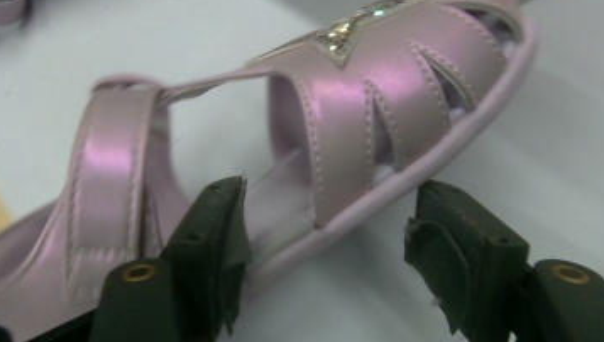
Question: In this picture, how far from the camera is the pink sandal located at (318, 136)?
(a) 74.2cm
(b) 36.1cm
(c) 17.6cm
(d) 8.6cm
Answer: d

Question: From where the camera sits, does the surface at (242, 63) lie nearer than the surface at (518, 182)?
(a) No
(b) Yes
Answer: a

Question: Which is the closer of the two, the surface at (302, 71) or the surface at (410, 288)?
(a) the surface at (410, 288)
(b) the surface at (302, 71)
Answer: b

